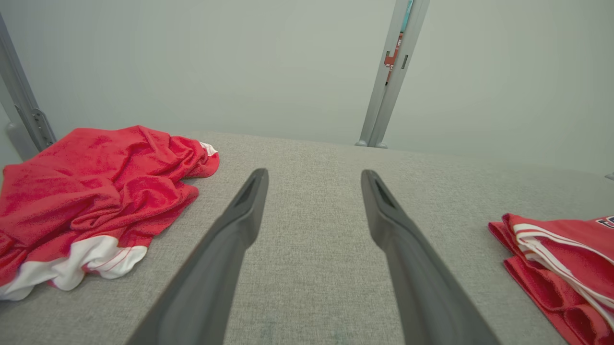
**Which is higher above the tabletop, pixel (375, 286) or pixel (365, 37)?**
pixel (365, 37)

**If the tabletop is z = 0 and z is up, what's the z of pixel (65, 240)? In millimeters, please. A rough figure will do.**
25

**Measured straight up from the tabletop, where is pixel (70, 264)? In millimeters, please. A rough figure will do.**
19

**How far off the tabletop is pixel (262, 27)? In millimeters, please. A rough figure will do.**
129

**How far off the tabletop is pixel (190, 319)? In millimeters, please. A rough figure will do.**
122

